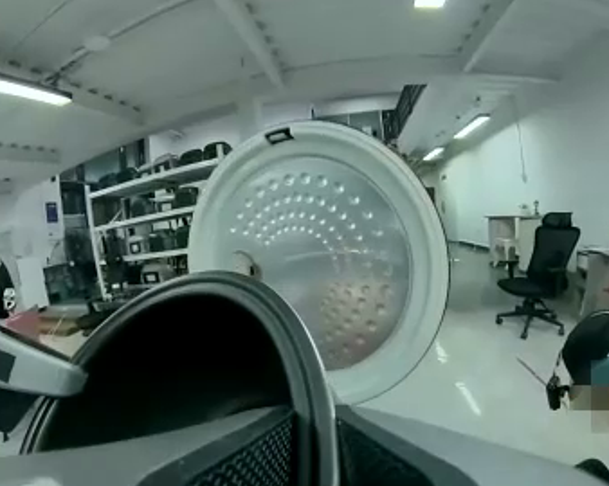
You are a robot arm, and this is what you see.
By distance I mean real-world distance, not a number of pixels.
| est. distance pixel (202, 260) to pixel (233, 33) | 2.66 metres |
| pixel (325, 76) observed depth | 2.86 metres |
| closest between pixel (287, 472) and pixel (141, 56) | Pixel (287, 472) |
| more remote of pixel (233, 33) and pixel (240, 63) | Pixel (240, 63) |
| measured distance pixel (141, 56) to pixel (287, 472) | 3.17 metres |
